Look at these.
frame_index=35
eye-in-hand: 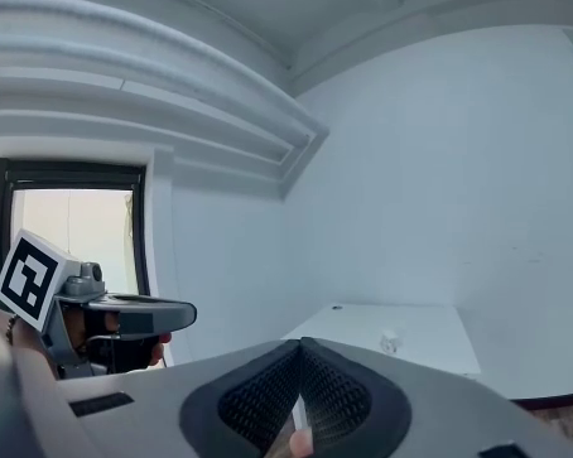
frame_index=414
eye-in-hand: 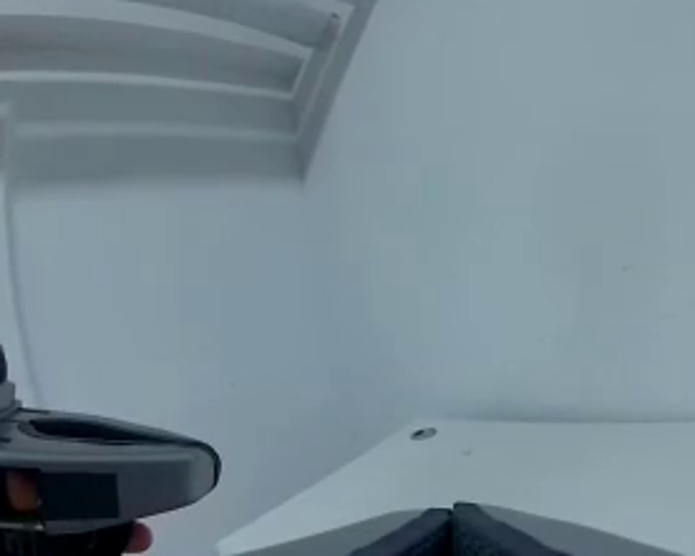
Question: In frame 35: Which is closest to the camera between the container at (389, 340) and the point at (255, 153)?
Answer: the container at (389, 340)

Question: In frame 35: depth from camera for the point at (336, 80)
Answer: about 128 centimetres

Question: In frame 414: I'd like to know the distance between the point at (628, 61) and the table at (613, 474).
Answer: about 74 centimetres

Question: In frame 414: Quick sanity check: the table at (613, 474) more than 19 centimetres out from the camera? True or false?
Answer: true

